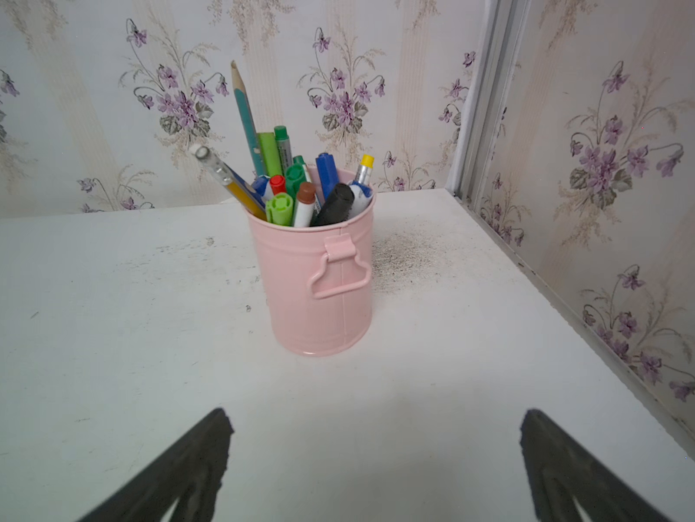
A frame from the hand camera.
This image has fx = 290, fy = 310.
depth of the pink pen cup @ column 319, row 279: 0.204 m.
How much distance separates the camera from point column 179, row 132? 0.439 m.
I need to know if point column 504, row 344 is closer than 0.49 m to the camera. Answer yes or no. Yes.
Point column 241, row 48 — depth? 0.395 m.
